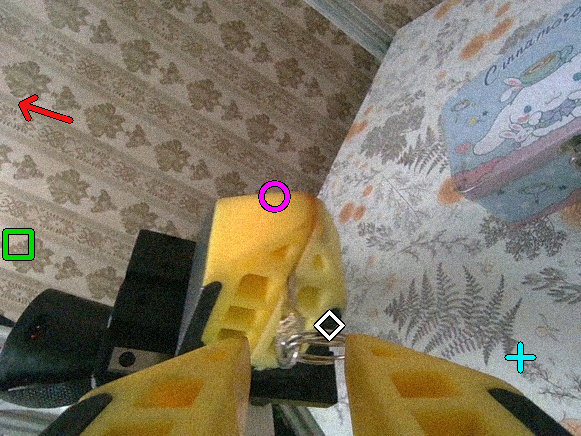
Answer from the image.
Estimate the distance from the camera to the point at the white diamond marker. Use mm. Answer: 129 millimetres from the camera.
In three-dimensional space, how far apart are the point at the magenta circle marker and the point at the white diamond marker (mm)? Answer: Roughly 52 millimetres in a straight line.
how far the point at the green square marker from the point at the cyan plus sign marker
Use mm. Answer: I get 770 millimetres.
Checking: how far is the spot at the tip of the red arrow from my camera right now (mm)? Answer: Its depth is about 621 millimetres.
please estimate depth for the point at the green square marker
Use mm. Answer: Roughly 637 millimetres.
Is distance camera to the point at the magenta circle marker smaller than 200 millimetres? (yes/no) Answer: Yes.
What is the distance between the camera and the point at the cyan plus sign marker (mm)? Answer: 267 millimetres, roughly.
